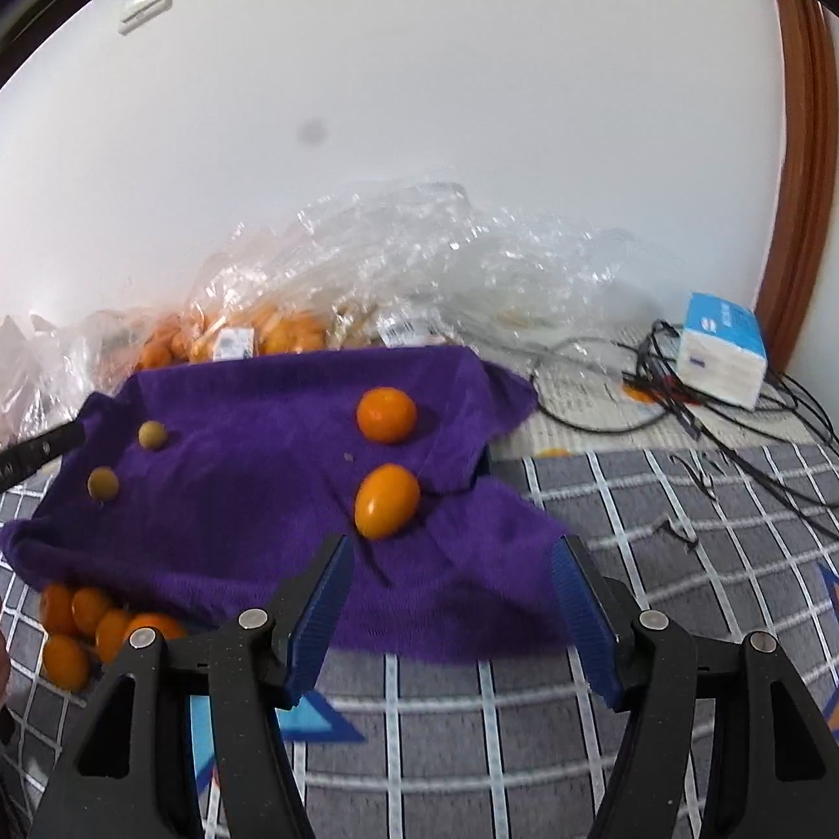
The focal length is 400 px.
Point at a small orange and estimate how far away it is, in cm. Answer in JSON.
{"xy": [386, 415], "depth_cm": 25.3}
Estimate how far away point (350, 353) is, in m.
0.299
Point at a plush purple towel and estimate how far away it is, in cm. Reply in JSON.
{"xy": [264, 461], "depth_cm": 25.3}
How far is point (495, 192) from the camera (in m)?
0.352
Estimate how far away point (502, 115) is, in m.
0.296
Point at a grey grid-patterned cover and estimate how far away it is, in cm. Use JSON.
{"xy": [497, 750], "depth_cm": 13.0}
